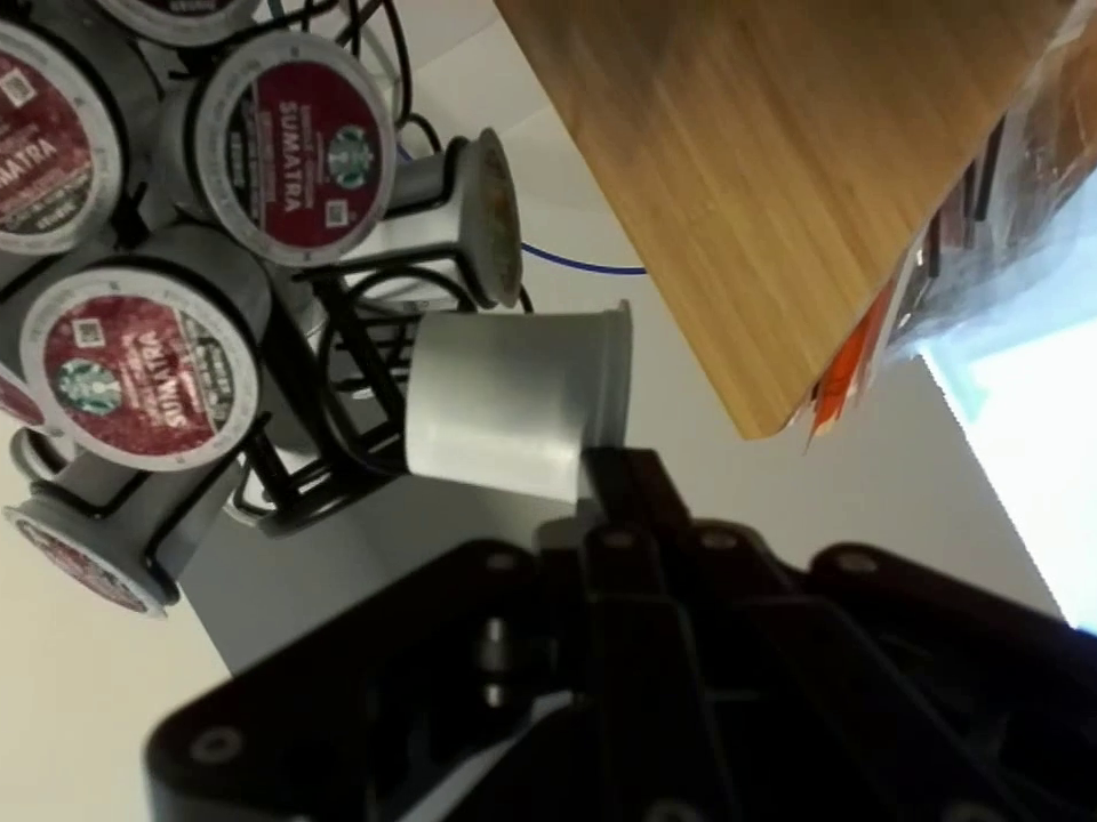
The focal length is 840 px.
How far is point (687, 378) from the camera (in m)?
0.93
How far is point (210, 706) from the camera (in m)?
0.09
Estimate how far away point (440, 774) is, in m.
0.11
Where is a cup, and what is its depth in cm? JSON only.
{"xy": [521, 375], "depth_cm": 17.6}
